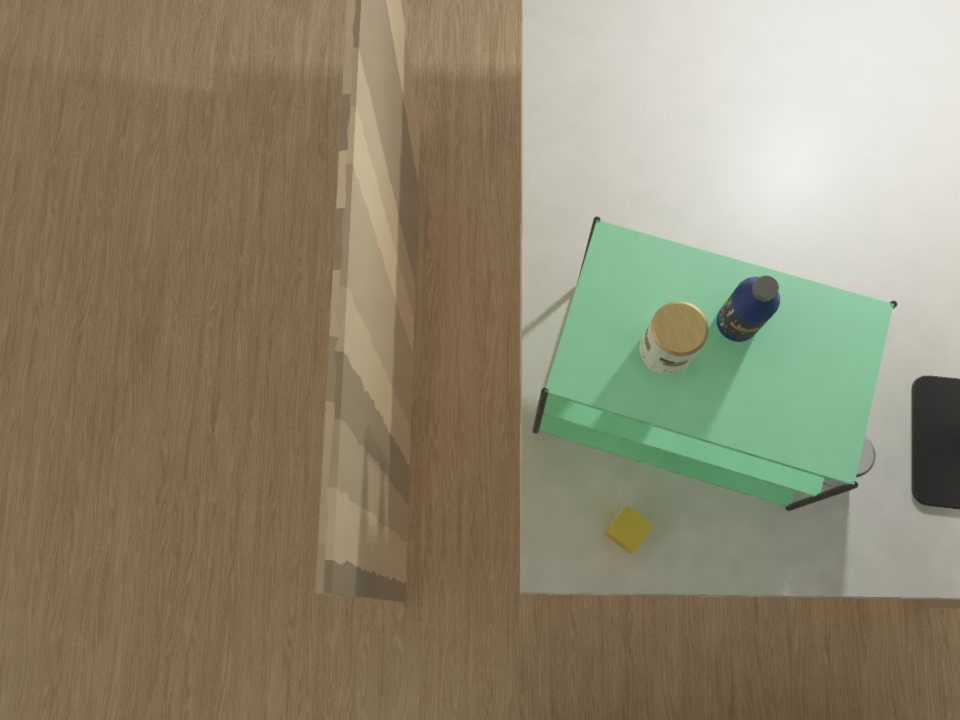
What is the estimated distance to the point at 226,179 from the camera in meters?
2.450

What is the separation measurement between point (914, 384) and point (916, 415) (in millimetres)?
53

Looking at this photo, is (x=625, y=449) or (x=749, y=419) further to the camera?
(x=625, y=449)

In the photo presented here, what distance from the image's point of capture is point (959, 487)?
158.9cm

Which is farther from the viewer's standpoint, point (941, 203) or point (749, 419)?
point (941, 203)

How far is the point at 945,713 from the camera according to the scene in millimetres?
2110

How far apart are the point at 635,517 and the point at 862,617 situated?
926mm

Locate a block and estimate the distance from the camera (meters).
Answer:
[628, 529], 1.537 meters

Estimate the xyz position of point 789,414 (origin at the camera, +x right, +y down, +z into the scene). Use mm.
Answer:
(424, 75, 1330)

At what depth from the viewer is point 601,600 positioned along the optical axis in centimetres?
218.0

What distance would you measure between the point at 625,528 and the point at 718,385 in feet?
1.047

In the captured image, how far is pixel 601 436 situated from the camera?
63.56 inches

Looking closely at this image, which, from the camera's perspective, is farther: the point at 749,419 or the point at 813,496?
the point at 813,496

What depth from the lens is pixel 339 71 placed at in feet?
8.276

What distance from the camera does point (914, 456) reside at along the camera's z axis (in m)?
1.603

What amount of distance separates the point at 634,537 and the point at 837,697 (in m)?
0.918

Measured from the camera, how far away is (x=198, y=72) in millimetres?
2527

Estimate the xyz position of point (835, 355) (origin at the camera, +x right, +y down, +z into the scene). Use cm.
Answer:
(49.4, -0.6, 135.0)
